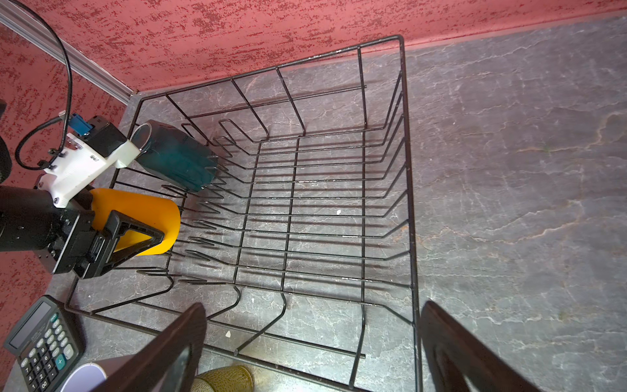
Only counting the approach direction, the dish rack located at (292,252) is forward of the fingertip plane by 7.8 in.
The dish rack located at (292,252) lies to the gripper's left.
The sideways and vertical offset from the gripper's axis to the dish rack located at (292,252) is 1.1 in left and 5.4 in down.
